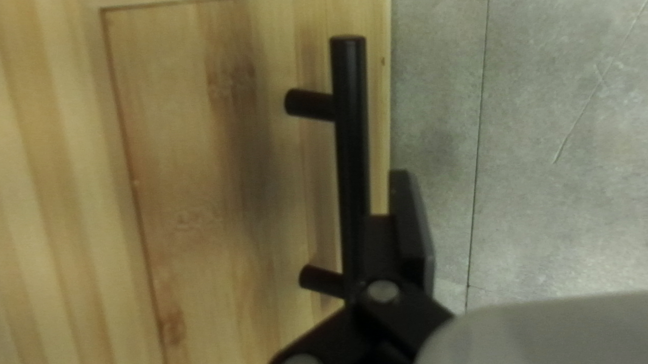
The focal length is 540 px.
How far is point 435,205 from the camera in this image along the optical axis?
0.28 meters

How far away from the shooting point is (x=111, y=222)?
15.5 centimetres

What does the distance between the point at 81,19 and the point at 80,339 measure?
11.2 cm

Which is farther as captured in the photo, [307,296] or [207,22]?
[307,296]

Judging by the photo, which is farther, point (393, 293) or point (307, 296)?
point (307, 296)

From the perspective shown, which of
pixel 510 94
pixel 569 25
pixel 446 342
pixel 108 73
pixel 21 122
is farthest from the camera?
pixel 510 94

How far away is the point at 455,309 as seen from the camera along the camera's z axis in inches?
11.63

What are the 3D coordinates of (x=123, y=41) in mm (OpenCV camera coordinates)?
(-50, -36, 141)

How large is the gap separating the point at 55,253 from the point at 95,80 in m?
0.07

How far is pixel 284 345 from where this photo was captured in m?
0.23

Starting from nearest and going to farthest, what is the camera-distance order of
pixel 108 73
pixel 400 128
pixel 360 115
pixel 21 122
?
pixel 108 73
pixel 21 122
pixel 360 115
pixel 400 128

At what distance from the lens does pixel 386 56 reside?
26.5 centimetres

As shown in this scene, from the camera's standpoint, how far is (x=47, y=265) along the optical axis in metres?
0.18

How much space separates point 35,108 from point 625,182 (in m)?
0.22

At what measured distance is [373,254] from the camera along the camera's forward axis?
123 mm

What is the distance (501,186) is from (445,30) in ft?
0.26

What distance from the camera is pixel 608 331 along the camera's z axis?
2.90 inches

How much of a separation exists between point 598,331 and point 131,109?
0.12m

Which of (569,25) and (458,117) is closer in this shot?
(569,25)

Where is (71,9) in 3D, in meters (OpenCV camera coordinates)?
(-0.059, -0.041, 0.132)

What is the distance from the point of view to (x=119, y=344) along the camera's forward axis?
177 millimetres

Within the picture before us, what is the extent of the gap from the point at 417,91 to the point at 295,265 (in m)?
0.11

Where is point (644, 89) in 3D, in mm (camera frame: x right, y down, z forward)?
(131, -38, 209)
